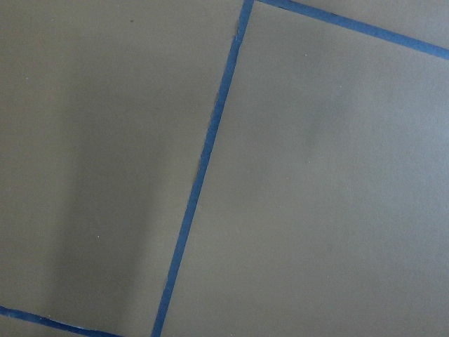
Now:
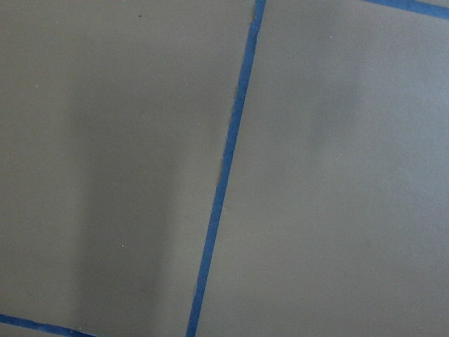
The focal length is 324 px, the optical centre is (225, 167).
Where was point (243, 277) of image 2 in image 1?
[212, 273]
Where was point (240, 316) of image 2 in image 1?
[207, 311]
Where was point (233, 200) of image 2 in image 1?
[207, 198]
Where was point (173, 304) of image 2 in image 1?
[143, 296]
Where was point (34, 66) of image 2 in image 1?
[26, 59]
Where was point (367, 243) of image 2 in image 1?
[330, 247]
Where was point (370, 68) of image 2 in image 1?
[339, 85]
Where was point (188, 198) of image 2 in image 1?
[165, 194]
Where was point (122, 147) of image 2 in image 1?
[105, 142]
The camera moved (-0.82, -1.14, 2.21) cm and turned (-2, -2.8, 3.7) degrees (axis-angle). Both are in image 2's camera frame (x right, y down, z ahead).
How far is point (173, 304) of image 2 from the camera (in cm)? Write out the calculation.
In image 1: (143, 296)
Lens distortion: small
With the camera's turn undone = (143, 296) rotated by (2, 2.8, -3.7) degrees = (169, 286)
Parallax in y = 286 - 304 = -18 px
Pixels from centre = 286 - 167 = 119 px
Depth = (focal length × move down - pixels from centre × move ahead) / parallax = (324 × (-1.14) - 119 × 2.21) / (-18) = (-369.36 - 262.99) / (-18) = -632.35 / (-18) = 35.1 cm
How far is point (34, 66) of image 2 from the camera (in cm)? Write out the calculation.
In image 1: (26, 59)
Lens distortion: small
With the camera's turn undone = (26, 59) rotated by (2, 2.8, -3.7) degrees = (38, 62)
Parallax in x = 38 - 34 = 4 px, too small to triangulate
Depth by eye ≈ 31.6 cm
